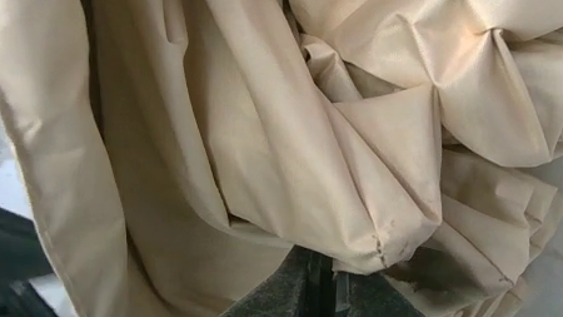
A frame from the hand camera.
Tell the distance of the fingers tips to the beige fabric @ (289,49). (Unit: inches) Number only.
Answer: 2.4
